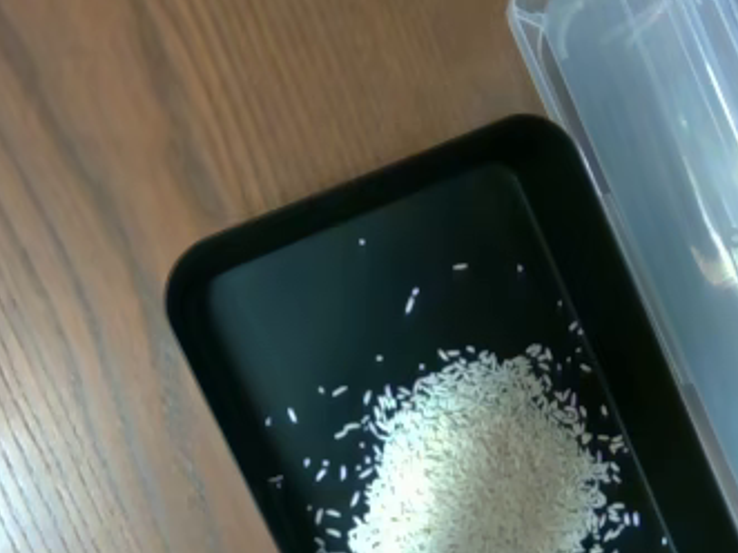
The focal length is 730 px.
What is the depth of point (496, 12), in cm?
34.2
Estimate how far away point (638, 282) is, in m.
0.350
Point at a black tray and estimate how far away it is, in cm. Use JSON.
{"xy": [290, 288], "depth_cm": 31.2}
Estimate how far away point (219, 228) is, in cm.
30.5
